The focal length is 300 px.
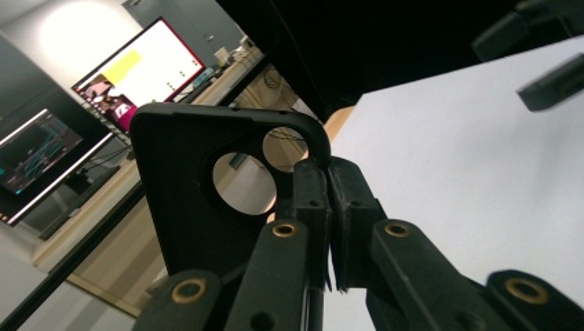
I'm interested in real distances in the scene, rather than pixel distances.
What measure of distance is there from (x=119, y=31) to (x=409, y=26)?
346.8 cm

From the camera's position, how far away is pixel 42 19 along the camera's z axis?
303.8cm

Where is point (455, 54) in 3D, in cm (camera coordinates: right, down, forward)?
(71.2, -48.0, 128.9)

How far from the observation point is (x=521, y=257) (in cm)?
25.5

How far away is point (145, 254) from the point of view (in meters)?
1.349

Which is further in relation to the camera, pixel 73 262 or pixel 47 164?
pixel 47 164

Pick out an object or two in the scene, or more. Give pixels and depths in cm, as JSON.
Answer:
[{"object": "case", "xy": [186, 186], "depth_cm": 13.3}]

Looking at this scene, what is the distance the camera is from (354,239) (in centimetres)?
8.0

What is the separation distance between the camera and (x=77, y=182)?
5.230ft

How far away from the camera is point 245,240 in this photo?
0.142 metres

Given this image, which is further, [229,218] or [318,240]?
[229,218]

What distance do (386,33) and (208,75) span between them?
1.065 meters

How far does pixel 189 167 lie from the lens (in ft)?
0.423

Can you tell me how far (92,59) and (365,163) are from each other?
3862mm

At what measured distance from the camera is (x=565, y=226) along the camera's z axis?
25.2 cm

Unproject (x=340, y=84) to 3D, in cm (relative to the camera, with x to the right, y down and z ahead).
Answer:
(26.9, -43.6, 162.7)

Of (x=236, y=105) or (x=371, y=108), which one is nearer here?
(x=371, y=108)

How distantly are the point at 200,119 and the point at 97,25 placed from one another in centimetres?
416.1
